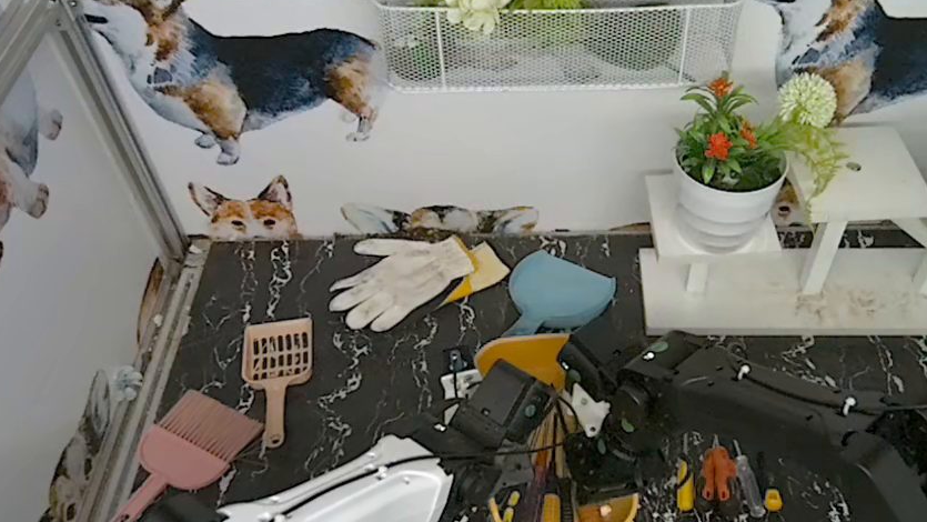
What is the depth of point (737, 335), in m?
1.124
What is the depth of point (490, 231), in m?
1.273
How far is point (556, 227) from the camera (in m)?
1.276
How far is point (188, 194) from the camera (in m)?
1.206
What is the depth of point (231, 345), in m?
1.118
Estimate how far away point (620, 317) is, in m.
1.145
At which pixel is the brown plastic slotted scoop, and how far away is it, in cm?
(275, 355), 110.5 cm
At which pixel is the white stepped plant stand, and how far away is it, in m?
(860, 252), 1.225 m
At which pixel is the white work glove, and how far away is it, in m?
(378, 295), 1.139 m
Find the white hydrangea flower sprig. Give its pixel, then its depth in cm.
(802, 134), 91.7 cm
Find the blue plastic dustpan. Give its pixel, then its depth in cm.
(550, 290), 118.4 cm
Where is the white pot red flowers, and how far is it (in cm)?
(714, 218), 94.6 cm
